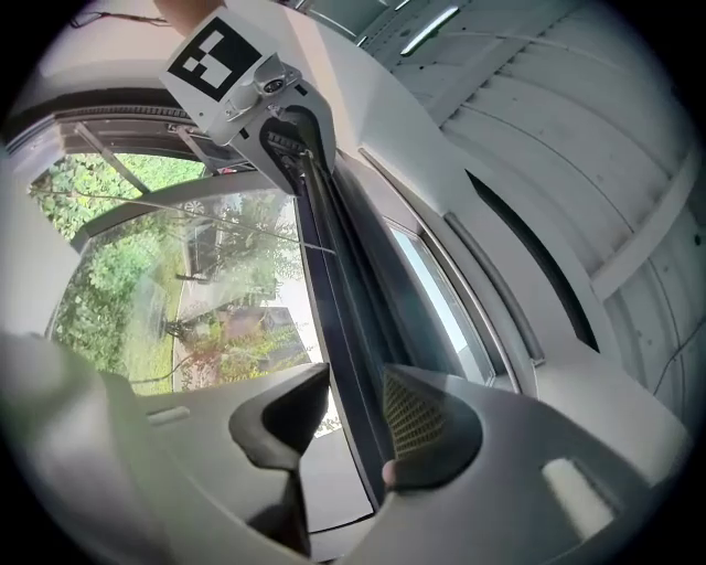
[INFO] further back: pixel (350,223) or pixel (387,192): pixel (387,192)
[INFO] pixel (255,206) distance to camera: 0.327m
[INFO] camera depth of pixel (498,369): 0.497m
